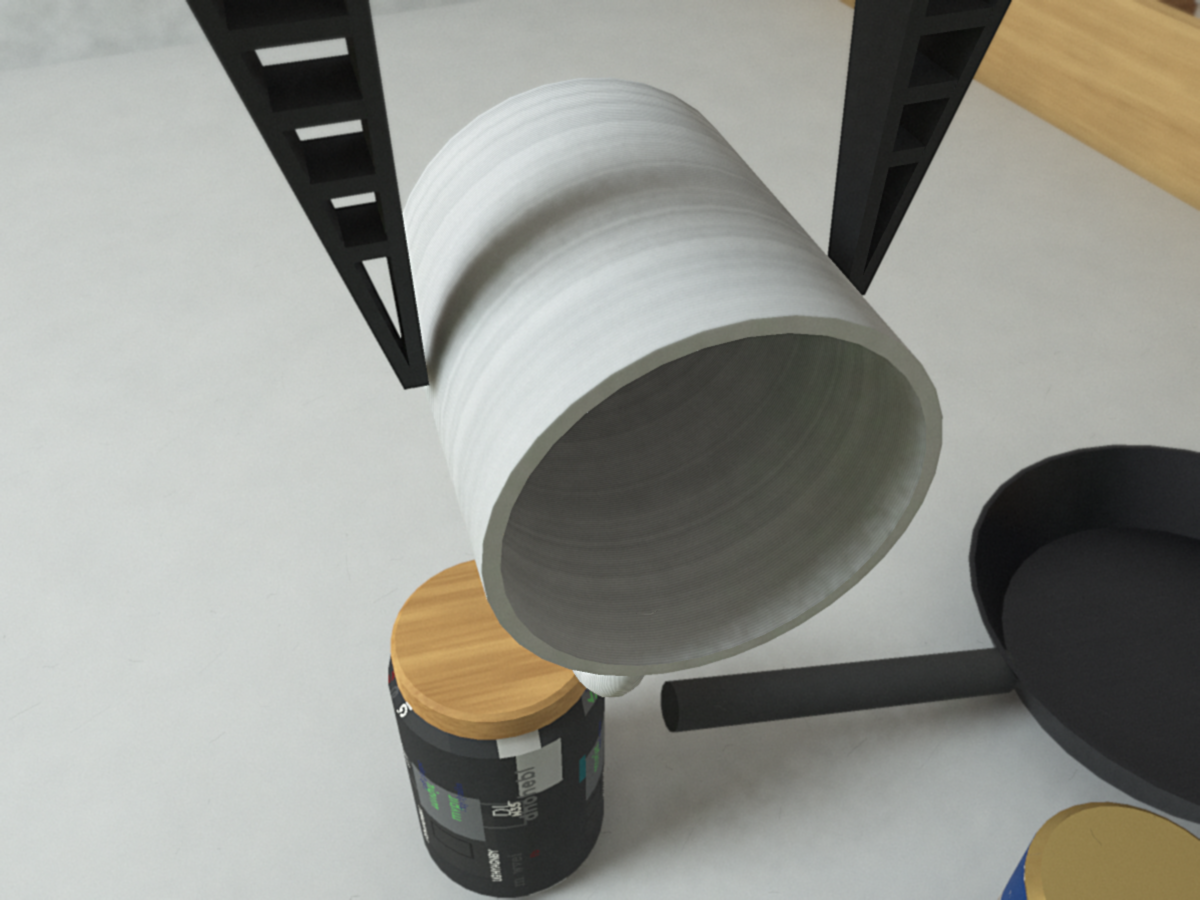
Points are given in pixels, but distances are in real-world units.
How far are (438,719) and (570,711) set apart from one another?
0.048m

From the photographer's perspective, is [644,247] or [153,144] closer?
[644,247]

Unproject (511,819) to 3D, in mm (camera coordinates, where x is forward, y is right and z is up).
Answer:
(403, -34, -142)

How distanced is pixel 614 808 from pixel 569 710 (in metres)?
0.125

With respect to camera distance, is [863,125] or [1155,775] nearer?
[863,125]

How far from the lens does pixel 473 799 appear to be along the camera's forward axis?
0.394 metres

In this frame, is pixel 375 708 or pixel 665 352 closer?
pixel 665 352

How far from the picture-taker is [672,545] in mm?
215

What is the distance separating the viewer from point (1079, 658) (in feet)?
1.781

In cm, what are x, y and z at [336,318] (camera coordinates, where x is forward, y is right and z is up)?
(77.3, -19.5, 9.7)

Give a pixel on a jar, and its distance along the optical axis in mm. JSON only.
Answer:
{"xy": [493, 743], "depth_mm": 373}

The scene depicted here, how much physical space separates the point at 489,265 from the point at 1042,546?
0.515 meters

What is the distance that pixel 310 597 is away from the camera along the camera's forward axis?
57.7cm

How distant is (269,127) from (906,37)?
0.096m

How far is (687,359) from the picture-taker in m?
0.246

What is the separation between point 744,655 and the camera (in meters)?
0.549

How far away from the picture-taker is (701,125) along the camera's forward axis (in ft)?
0.658

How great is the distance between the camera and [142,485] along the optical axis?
25.28 inches
